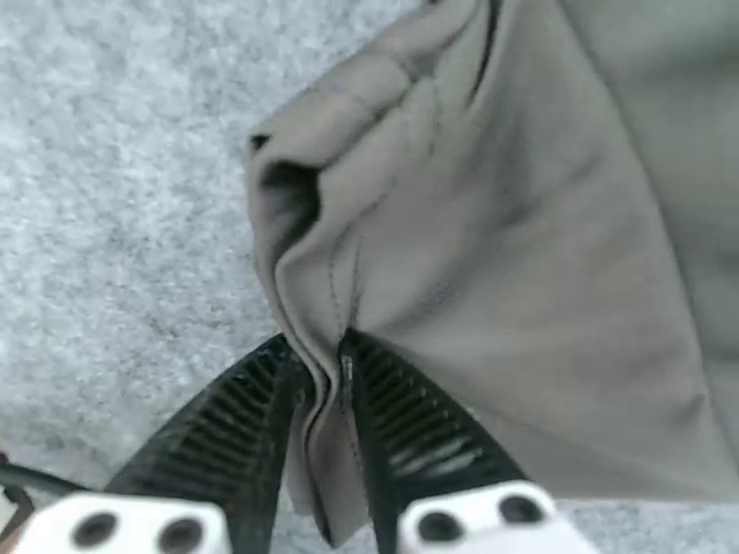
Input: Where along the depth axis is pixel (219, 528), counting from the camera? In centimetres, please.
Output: 7.2 cm
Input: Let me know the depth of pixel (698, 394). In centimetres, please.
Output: 12.3 cm
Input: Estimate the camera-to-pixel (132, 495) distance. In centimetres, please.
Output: 7.8 cm
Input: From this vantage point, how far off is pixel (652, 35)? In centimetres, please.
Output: 8.9 cm
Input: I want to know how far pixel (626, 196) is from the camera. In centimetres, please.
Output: 10.3 cm
